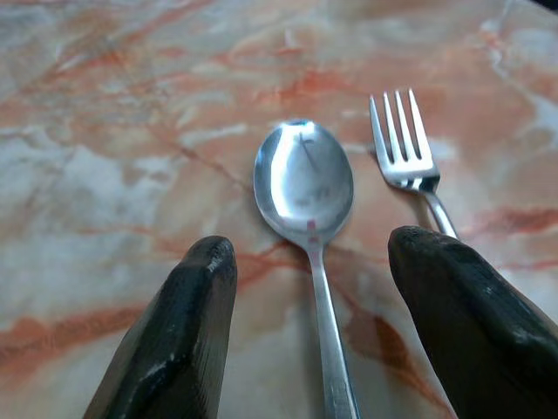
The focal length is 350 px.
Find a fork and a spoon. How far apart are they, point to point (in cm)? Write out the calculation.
Fork: pixel (413, 172), depth ≈ 14.5 cm
Spoon: pixel (302, 175), depth ≈ 14.0 cm
Gap across the image ≈ 4.6 cm
Depth gap = 14.5 - 14.0 = 0.5 cm
Total distance = sqrt(gap across the image^2 + depth gap^2) = sqrt(4.6^2 + 0.5^2) = 4.6 cm
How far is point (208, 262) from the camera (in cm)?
8.2
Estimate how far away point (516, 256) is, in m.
0.120
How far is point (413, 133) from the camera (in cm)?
16.5
